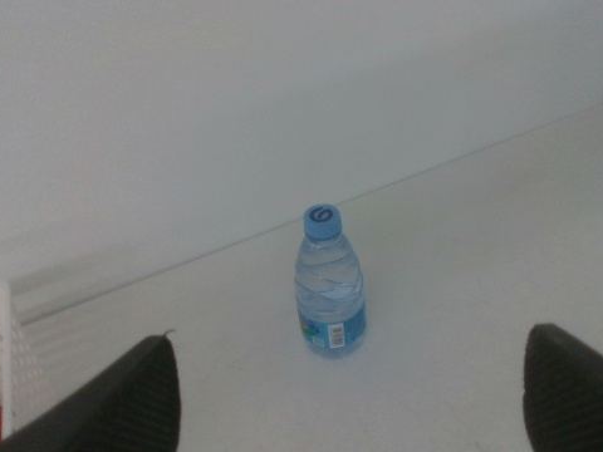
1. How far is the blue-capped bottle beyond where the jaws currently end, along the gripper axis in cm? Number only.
34.0
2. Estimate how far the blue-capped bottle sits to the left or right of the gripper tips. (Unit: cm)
left 0.7
